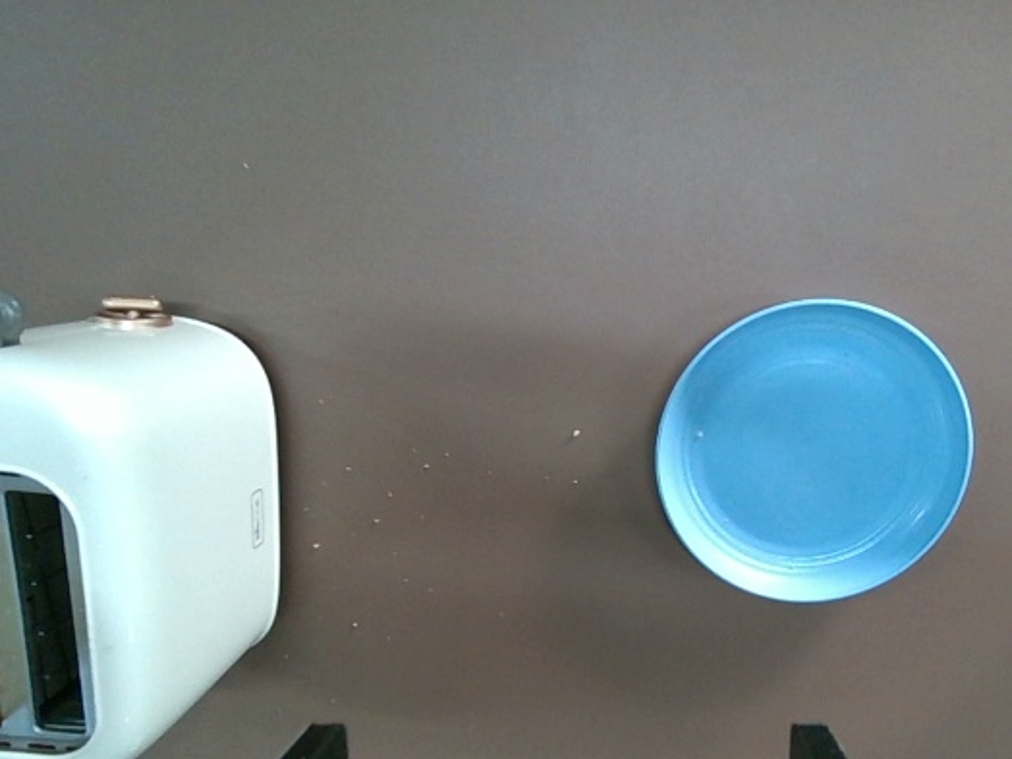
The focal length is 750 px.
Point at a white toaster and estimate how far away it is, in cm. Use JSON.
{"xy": [138, 549], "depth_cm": 35.5}
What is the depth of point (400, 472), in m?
0.503
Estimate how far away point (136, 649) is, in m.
0.364
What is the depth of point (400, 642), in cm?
53.8
